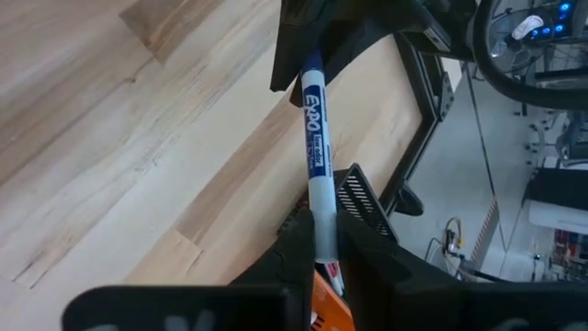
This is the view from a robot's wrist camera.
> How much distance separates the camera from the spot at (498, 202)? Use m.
3.819
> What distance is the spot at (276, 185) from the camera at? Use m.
0.307
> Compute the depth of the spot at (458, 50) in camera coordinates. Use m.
0.178
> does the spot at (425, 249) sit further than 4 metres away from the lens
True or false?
false
